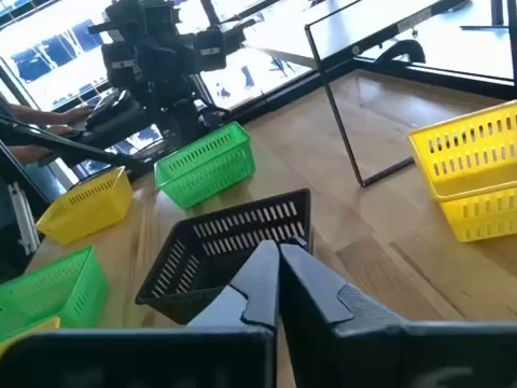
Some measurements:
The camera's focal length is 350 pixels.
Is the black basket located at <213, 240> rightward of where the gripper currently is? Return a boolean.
False
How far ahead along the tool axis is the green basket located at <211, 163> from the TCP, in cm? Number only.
39.2
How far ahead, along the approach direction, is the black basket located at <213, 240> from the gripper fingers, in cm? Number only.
24.3
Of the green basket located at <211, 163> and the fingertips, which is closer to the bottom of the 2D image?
The fingertips
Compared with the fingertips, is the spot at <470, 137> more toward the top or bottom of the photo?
Top
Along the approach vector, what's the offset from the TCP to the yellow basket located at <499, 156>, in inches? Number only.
8.5
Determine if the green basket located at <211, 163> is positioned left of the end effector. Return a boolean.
True
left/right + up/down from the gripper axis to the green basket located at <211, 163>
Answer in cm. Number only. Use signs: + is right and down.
(-6.2, 8.0)
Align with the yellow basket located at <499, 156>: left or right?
right
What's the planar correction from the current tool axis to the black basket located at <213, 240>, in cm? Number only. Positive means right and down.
(-4.7, 12.6)
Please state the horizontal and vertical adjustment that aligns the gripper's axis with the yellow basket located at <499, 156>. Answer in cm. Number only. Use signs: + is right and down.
(22.3, 2.5)
